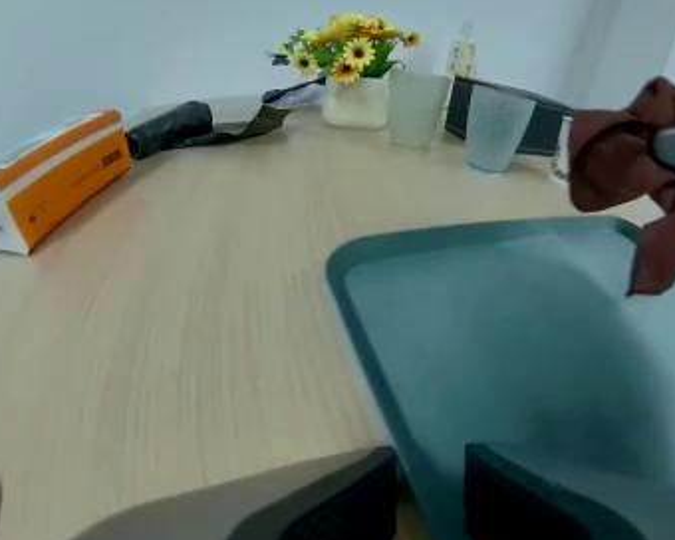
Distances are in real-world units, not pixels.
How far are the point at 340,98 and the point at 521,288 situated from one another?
39.5cm

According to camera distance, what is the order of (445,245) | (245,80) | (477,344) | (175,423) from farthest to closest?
1. (245,80)
2. (445,245)
3. (477,344)
4. (175,423)

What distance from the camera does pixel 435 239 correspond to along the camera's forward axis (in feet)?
0.654

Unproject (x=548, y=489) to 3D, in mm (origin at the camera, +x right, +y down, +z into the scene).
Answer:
(46, 52, 46)

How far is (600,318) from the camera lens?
0.142m

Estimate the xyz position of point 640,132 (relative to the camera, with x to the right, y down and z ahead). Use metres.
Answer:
(0.169, -0.092, 0.113)

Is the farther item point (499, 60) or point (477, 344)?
point (499, 60)

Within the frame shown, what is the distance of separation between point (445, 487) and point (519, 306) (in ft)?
0.374

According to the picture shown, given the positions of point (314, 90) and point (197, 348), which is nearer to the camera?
point (197, 348)

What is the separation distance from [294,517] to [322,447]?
0.057 m

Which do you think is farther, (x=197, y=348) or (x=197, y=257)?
(x=197, y=257)

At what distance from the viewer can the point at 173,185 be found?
11.70 inches

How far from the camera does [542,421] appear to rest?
99mm

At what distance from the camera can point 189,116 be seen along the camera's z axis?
1.311 feet

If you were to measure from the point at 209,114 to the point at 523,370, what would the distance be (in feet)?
1.623

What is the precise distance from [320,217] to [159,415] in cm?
16.9

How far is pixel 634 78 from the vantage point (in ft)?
1.845

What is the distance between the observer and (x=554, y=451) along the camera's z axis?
0.094m

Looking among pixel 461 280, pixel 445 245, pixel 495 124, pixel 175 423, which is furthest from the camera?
pixel 495 124

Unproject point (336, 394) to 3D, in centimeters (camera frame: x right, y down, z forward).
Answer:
(-0.2, 5.2, 12.3)

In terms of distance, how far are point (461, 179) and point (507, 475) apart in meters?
0.313

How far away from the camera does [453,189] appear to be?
0.950ft

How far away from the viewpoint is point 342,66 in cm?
36.5
